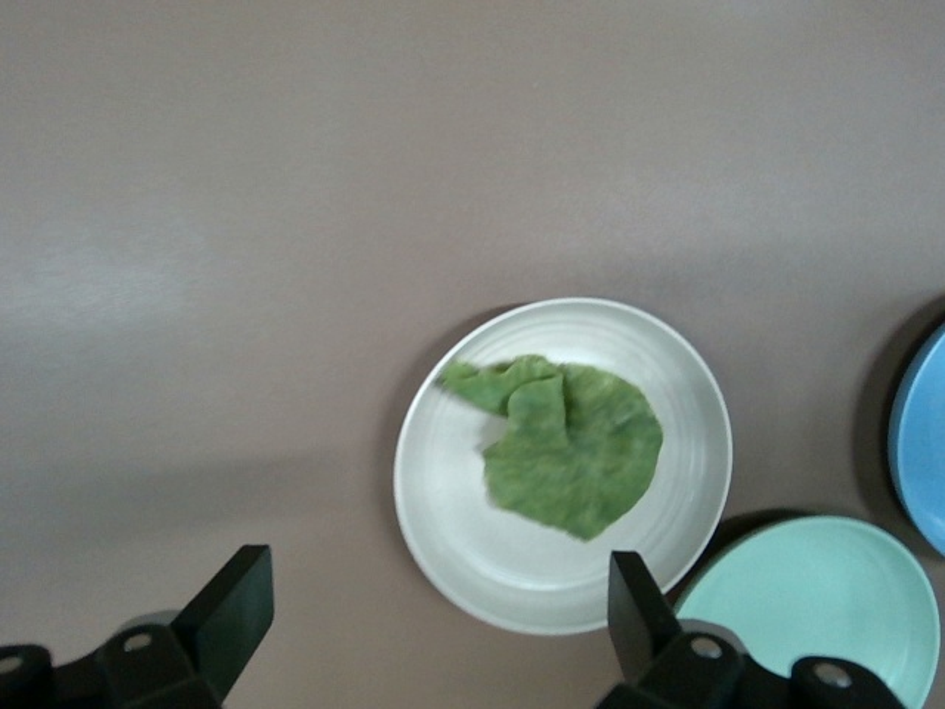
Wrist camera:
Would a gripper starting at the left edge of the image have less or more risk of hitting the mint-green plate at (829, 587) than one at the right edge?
Less.

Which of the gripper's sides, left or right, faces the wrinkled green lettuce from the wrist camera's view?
Right.

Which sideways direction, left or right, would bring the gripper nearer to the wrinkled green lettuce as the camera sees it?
Right.

